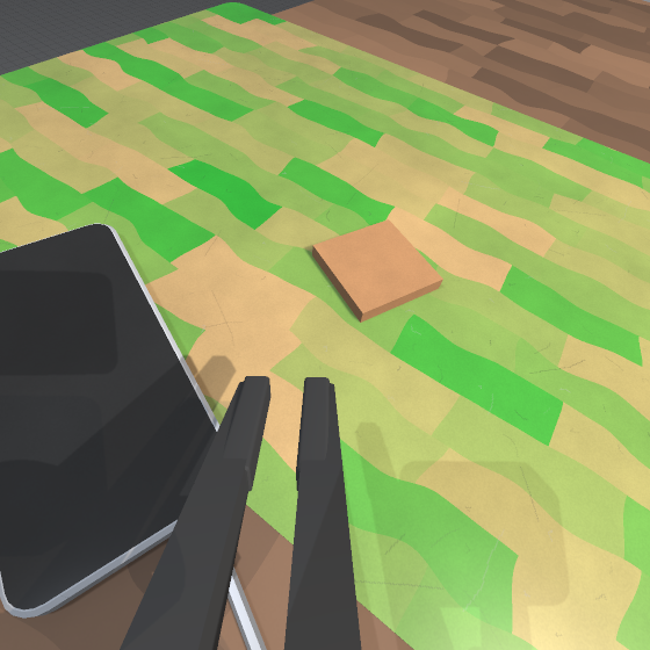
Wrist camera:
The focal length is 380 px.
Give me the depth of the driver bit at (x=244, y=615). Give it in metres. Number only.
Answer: 0.117
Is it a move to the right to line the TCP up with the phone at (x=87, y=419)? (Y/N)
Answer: N
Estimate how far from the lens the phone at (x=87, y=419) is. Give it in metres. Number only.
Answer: 0.141
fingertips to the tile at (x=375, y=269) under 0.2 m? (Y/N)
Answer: Y
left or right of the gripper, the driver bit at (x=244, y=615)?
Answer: left
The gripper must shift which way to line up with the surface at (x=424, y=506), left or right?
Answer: right
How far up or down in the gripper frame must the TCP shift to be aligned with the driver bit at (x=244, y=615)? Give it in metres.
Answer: down by 0.070
